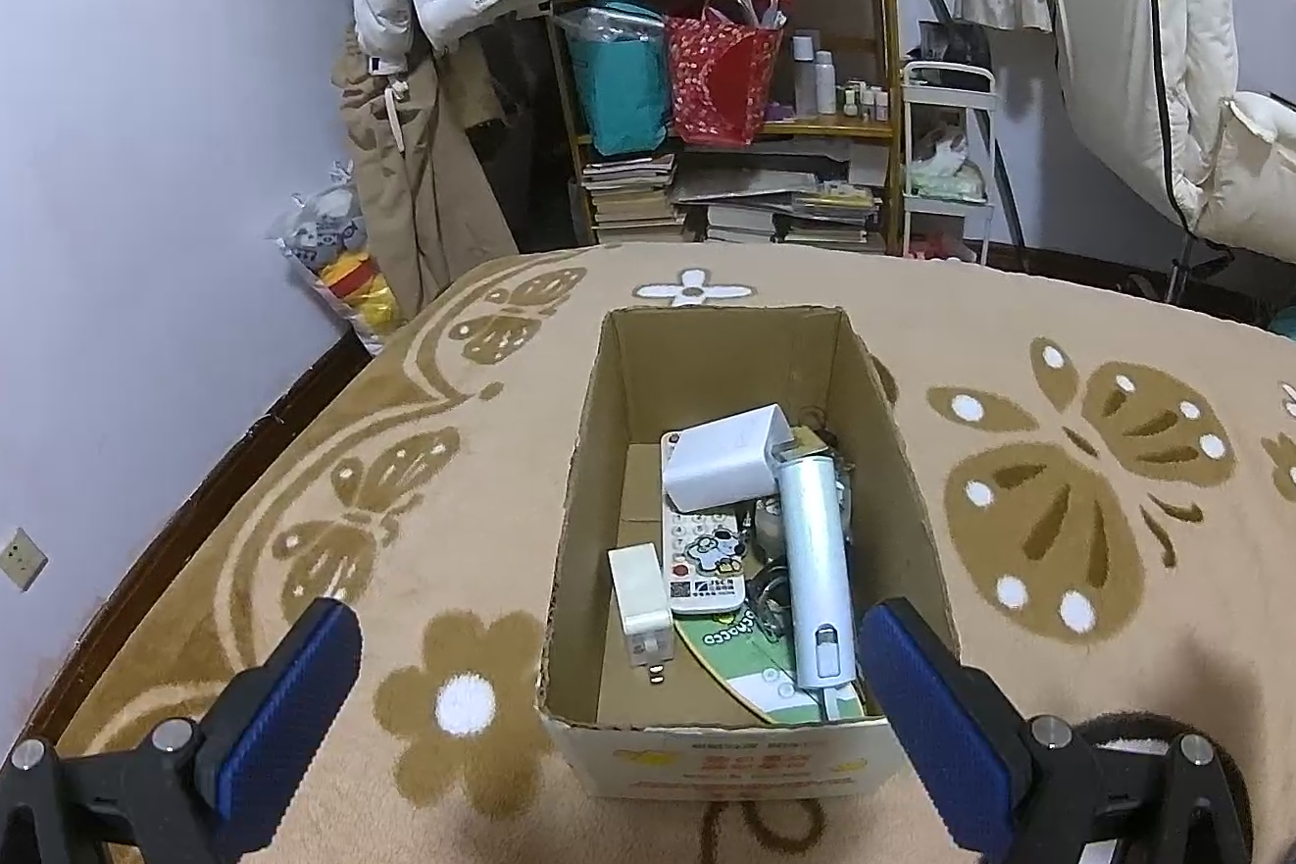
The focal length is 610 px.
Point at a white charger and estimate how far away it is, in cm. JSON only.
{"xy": [640, 612], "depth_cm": 27.4}
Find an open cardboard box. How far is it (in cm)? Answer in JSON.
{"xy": [746, 755], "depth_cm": 18.4}
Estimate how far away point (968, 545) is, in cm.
31.9
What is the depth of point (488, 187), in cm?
119.4
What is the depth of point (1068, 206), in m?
1.148
